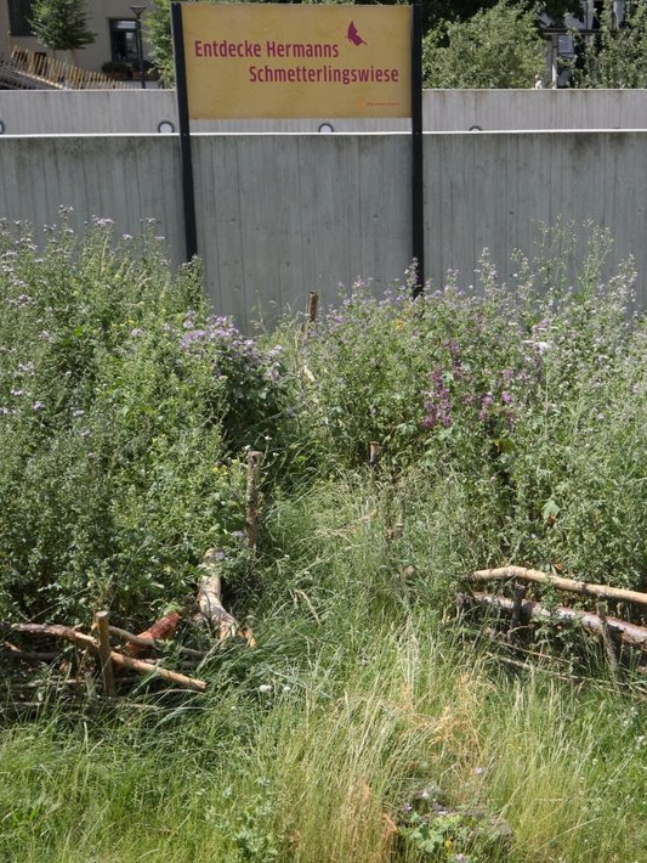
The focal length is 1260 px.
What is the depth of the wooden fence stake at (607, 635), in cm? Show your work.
Edge pixels: (598, 598), (619, 680)
Actual size: about 27.0 cm
Apparent size = sqrt((619 - 598)^2 + (680 - 598)^2) = 85 px
Distance from the camera = focal length * actual size / apparent size = 1260 * 27.0 / 85 = 400.2 cm
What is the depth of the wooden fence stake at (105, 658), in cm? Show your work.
Edge pixels: (100, 611), (106, 695)
Actual size: about 24.0 cm
Apparent size = sqrt((106 - 100)^2 + (695 - 611)^2) = 84 px
Distance from the camera = focal length * actual size / apparent size = 1260 * 24.0 / 84 = 360.0 cm
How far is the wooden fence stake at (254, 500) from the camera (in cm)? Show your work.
Edge pixels: (255, 450), (251, 552)
Actual size: about 34.9 cm
Apparent size = sqrt((255 - 251)^2 + (552 - 450)^2) = 102 px
Distance from the camera = focal length * actual size / apparent size = 1260 * 34.9 / 102 = 431.1 cm
